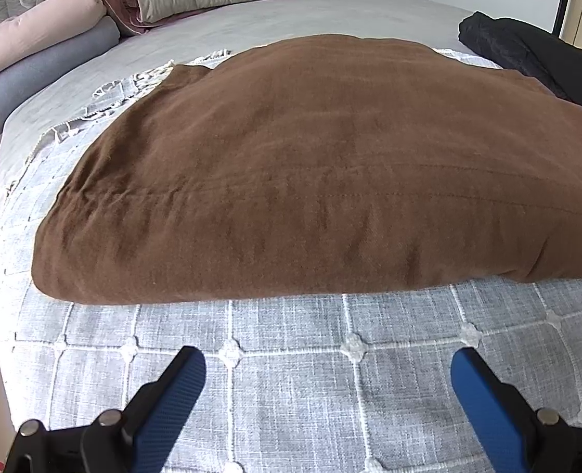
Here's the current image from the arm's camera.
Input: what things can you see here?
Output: there's a brown cushion, a pale grey fringed throw, some other cushions at the back, a black fabric item and two gripper fingers.
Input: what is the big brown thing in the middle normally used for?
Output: resting or leaning on
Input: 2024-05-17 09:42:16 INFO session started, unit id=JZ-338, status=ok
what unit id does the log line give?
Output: the unit id in the log line is JZ-338.
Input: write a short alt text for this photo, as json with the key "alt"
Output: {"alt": "a brown cushion on a pale grey fringed throw, with gripper fingers in front"}
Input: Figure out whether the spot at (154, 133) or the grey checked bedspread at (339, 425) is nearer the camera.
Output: grey checked bedspread at (339, 425)
